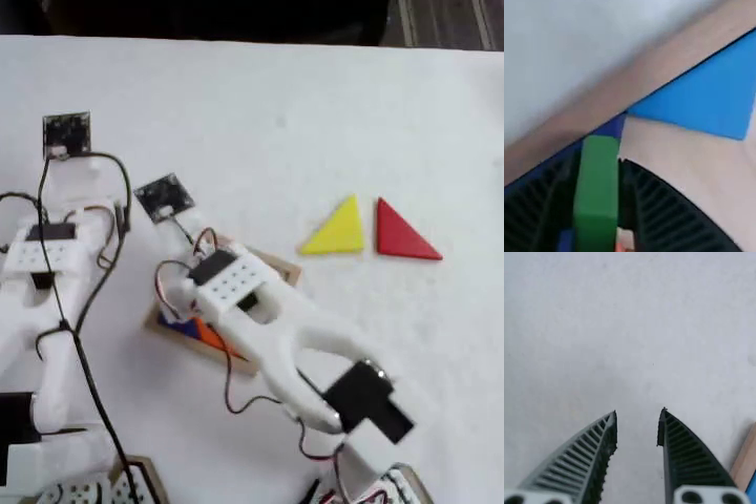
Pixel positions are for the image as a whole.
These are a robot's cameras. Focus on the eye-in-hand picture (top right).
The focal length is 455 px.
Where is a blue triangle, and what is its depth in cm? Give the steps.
Pixel: (710, 93)
Edges: (698, 65), (743, 137)
Apparent size = sqrt((743 - 698)^2 + (137 - 65)^2) = 85 px
Real size: about 2.6 cm
Depth = focal length * real size / apparent size = 455 * 2.6 / 85 = 13.9 cm
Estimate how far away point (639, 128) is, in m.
0.146
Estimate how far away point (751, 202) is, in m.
0.145
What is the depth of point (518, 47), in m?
0.151
